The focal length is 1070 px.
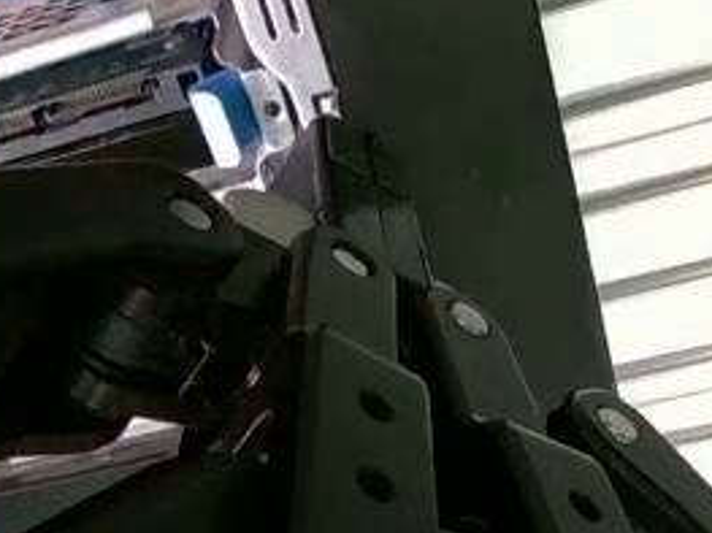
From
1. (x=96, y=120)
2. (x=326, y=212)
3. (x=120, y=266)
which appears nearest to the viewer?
(x=120, y=266)

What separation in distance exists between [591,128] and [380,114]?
0.21 metres

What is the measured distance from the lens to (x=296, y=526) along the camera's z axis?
77 millimetres

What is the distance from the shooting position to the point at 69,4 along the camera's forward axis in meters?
0.24

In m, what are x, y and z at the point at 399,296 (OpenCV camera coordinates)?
(0.005, 0.004, 0.134)

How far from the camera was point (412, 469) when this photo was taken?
0.296ft

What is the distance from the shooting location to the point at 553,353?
216mm

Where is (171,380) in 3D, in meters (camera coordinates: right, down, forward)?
(-0.020, 0.012, 0.113)

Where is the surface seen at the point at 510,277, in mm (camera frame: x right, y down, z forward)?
(29, 2, 208)

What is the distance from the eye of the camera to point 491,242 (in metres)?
0.20

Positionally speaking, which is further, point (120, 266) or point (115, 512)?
point (120, 266)

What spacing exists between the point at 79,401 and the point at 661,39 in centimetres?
30.4

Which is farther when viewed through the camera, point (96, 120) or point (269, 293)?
point (96, 120)

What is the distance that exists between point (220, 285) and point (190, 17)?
4.19 inches

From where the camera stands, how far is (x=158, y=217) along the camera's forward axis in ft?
0.36

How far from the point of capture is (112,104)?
0.21 m

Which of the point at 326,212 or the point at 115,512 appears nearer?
the point at 115,512

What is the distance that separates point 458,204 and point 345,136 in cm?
4.3

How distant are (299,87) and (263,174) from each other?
26 millimetres

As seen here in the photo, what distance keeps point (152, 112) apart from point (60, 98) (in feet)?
0.06

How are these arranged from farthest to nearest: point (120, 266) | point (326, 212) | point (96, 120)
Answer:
point (96, 120) > point (326, 212) > point (120, 266)

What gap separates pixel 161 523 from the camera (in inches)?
3.19

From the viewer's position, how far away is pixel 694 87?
1.240ft
